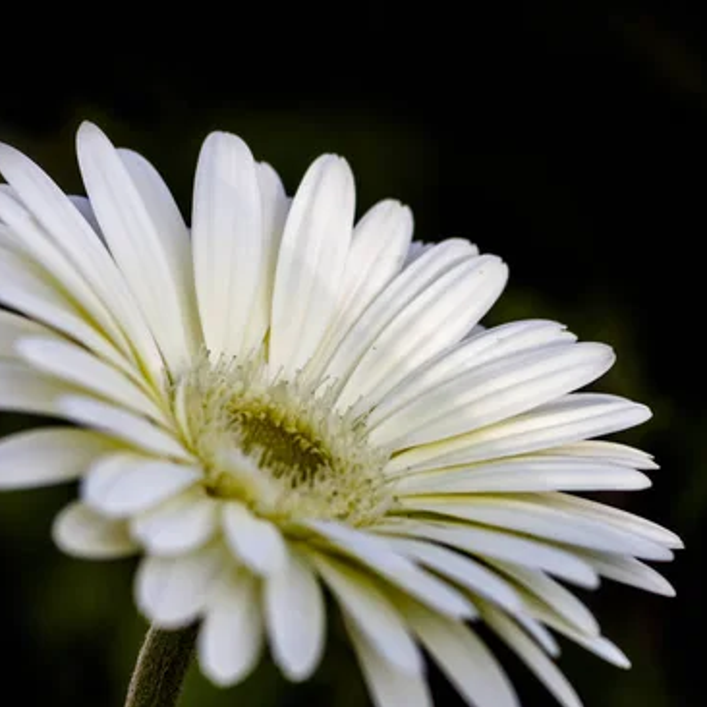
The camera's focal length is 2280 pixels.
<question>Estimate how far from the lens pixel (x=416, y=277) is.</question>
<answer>Around 28.4 centimetres</answer>
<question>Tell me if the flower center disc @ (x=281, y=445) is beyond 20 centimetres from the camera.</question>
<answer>Yes</answer>
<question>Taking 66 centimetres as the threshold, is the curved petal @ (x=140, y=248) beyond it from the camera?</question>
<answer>No</answer>
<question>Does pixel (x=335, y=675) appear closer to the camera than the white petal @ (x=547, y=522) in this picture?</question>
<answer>No</answer>
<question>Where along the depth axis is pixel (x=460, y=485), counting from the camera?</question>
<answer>Around 25.6 centimetres</answer>
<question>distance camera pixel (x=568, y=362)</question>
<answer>Around 26.8 centimetres</answer>
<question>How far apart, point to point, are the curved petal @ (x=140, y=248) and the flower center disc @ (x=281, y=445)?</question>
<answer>Around 3.0 centimetres</answer>
